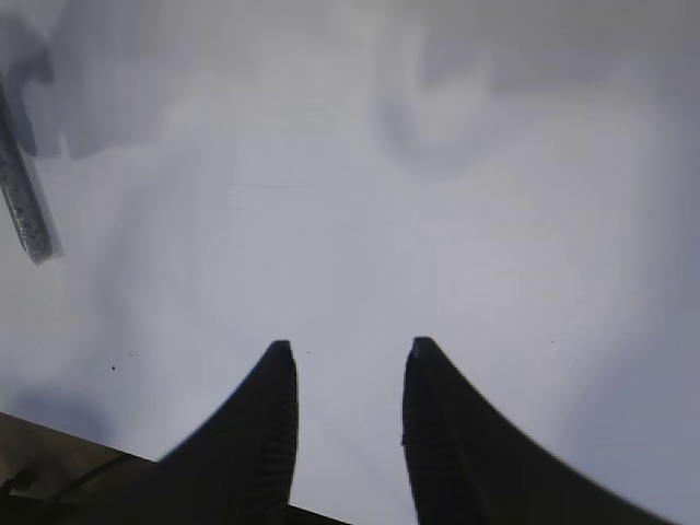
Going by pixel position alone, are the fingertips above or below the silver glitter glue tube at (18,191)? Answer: Below.
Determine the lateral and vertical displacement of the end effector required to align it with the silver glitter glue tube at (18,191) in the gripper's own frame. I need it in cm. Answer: 20.3 centimeters to the left, 3.9 centimeters down.
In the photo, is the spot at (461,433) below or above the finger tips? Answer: Below.
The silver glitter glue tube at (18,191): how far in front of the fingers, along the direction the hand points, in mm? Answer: 230 millimeters.
